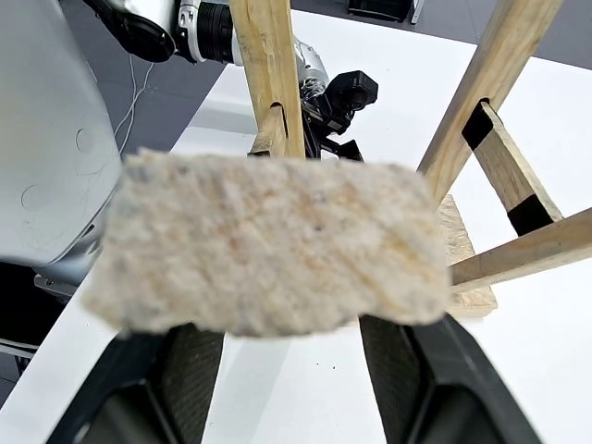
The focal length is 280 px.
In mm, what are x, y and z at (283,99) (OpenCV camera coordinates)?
(-6, -92, 184)

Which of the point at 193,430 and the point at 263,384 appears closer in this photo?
the point at 193,430

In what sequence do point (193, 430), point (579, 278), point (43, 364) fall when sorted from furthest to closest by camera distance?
point (579, 278) → point (43, 364) → point (193, 430)

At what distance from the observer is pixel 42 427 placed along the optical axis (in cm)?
21.0

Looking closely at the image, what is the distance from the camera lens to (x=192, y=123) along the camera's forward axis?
0.407 m

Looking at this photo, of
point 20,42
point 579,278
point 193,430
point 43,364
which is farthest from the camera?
point 579,278

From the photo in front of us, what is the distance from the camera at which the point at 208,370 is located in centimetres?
7.6

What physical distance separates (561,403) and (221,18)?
0.514m

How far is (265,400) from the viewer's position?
23.2 centimetres

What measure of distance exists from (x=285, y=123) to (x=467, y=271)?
0.173 meters

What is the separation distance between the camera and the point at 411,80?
0.485m

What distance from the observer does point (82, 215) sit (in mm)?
265

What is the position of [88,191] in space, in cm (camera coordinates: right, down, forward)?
(-18.8, -4.6, 26.0)

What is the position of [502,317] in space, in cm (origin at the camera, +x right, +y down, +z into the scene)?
(20.7, 7.6, 27.7)

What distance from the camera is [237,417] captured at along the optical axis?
22.4 cm

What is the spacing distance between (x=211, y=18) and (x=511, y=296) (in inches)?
17.54

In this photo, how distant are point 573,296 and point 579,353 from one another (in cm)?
6.1

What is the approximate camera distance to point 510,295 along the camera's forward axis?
28.9cm

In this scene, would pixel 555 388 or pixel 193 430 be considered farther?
pixel 555 388

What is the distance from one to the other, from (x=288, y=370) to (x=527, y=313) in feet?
0.802

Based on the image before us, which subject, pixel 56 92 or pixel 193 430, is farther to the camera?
pixel 56 92

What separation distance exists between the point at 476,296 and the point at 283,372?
7.54 inches

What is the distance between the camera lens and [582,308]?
285 millimetres
